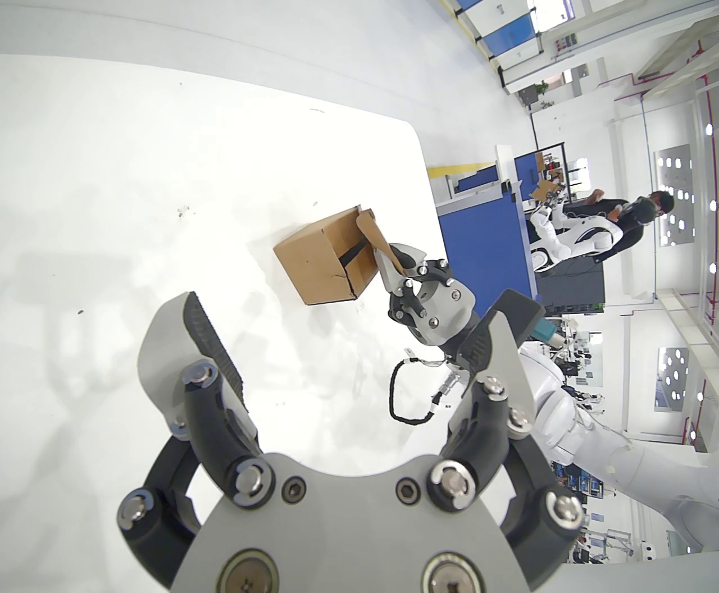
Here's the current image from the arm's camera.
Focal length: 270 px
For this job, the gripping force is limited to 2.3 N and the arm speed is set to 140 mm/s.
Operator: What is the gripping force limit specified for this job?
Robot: The gripping force limit specified for this job is 2.3 N.
Operator: Find the distance between the spot at (374,85) and the spot at (485,434).
Robot: about 240.6 centimeters
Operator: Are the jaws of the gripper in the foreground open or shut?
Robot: The jaws of the gripper in the foreground are open.
Operator: Give me the difference in range between the carton at (325,263) and the spot at (152,501), the first being farther.
Robot: about 21.8 centimeters
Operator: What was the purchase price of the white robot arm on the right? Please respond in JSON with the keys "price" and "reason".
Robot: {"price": null, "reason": "The purchase price cannot be determined from the photo."}
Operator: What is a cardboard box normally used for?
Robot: A cardboard box is normally used for packing, storing or shipping goods.
